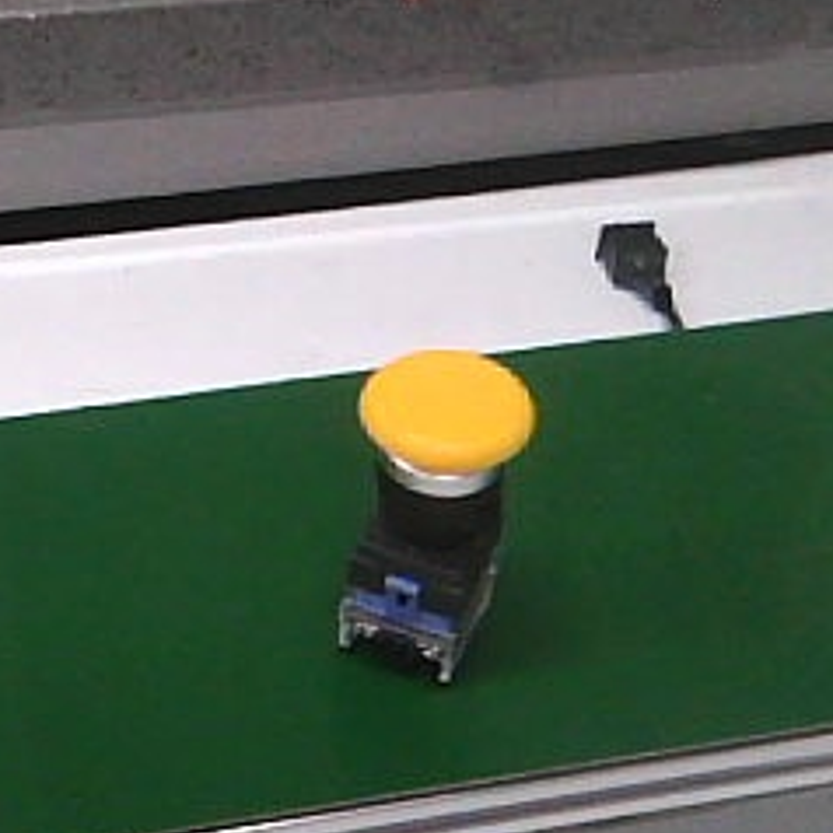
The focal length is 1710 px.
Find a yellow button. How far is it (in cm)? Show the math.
Position in the image: (442, 411)
Opposite edges: (362, 413), (533, 413)
Apparent size = 533 − 362 = 171 px
Physical size ≈ 3.6 cm
Depth = focal length × physical size ÷ apparent size = 1710 × 3.6 ÷ 171 = 36.0 cm
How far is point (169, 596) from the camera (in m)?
0.439
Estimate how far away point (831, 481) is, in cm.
46.9
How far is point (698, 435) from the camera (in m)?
0.480
